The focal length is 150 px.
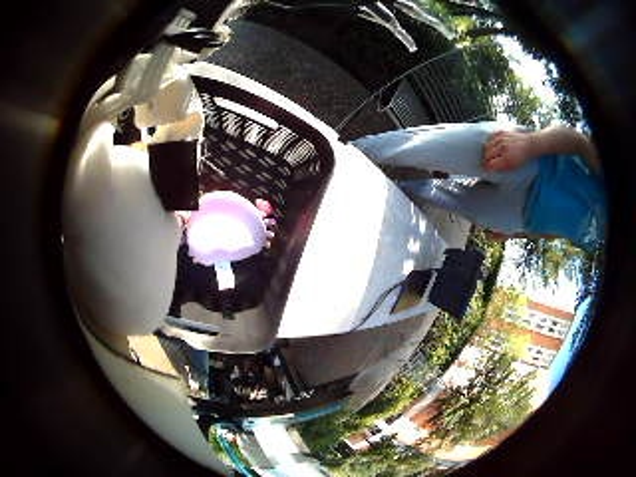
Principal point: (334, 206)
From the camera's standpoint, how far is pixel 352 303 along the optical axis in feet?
1.575

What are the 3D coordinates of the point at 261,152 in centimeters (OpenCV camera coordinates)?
(-13.2, -12.8, 25.1)

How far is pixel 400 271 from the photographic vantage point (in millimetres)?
602

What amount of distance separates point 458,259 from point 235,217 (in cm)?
119.7

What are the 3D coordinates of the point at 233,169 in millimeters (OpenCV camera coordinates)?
(-182, -94, 240)

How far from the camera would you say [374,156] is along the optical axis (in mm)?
623

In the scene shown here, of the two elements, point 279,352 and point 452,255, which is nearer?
point 279,352

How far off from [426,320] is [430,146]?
3719 millimetres

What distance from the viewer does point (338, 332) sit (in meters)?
0.484

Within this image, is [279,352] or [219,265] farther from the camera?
[279,352]

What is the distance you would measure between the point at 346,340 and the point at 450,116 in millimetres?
2107

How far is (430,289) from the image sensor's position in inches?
35.86

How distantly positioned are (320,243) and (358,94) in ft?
3.890

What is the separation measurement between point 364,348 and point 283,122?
2.197 m

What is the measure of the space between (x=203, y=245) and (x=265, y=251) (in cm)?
13.9

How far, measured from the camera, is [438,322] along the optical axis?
2.939 m

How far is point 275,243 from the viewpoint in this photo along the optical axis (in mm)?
279

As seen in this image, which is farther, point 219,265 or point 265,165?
point 265,165

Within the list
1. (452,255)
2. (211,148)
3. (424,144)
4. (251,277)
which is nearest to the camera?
(211,148)

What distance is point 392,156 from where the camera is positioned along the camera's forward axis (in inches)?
21.86

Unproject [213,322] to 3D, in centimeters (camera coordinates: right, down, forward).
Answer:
(-21.5, 18.7, 18.9)

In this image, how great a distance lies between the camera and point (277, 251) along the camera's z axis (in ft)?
0.860

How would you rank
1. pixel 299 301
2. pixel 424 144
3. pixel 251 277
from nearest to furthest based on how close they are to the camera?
pixel 251 277 < pixel 299 301 < pixel 424 144
